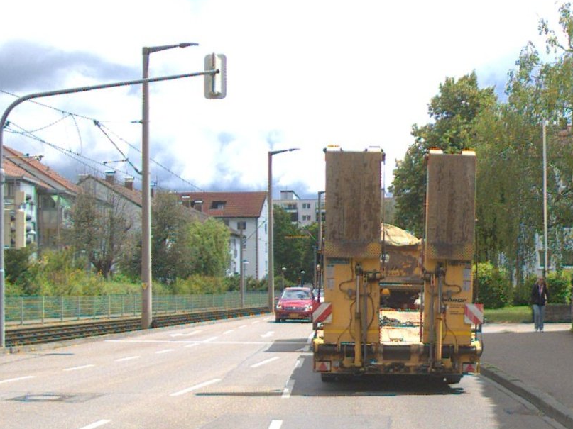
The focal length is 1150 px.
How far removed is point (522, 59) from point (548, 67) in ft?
3.83

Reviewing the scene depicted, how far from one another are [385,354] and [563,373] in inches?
158

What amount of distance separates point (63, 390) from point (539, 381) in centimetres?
742

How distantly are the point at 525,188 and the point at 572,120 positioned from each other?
3738 millimetres

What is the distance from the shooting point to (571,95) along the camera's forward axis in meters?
53.9

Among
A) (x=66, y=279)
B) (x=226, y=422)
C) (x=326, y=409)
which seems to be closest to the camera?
(x=226, y=422)

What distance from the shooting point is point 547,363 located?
22.0 meters

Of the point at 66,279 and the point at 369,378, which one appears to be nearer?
the point at 369,378

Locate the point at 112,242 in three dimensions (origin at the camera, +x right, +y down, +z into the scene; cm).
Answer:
(-1080, 168, 7387)

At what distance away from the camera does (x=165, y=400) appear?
16.2 m

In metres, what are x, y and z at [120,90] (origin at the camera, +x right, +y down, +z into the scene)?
(-3.84, -2.75, 27.70)

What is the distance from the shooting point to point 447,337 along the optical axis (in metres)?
16.6

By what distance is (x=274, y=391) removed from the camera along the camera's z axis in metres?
17.9

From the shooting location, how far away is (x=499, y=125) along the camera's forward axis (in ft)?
165

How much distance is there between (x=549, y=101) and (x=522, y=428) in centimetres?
4078

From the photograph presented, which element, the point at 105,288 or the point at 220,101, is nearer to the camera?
the point at 220,101

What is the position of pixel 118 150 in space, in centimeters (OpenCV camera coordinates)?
(-586, -212, 4175)

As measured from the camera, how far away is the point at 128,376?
2079 centimetres

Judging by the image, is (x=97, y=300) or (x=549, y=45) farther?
(x=97, y=300)

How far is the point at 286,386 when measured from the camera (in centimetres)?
1850

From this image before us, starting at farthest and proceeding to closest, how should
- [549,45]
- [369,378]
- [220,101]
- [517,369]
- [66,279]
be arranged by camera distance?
[66,279]
[549,45]
[220,101]
[517,369]
[369,378]

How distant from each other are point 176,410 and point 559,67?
35534 millimetres

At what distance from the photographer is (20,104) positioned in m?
28.0
